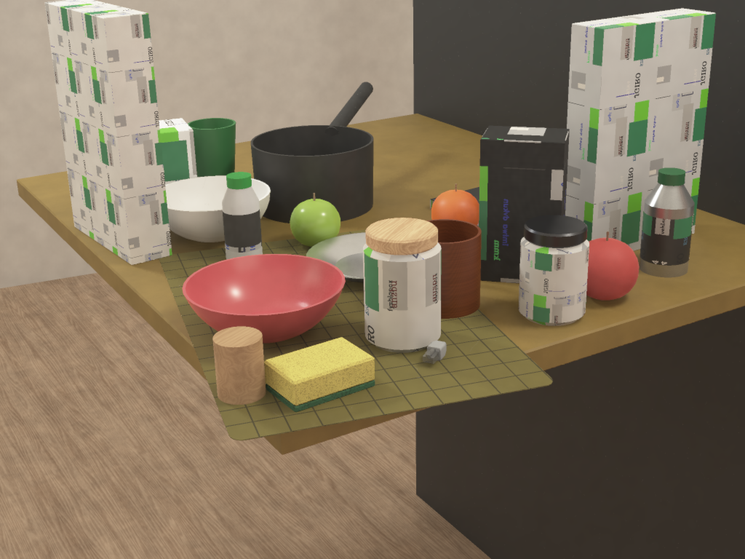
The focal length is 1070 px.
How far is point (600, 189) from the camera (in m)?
1.25
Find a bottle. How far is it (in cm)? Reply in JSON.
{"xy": [667, 226], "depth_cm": 120.9}
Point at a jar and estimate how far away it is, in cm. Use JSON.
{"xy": [554, 270], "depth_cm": 108.5}
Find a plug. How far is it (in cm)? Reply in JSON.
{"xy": [434, 352], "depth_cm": 103.6}
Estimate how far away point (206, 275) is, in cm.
114.5
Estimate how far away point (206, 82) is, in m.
3.55
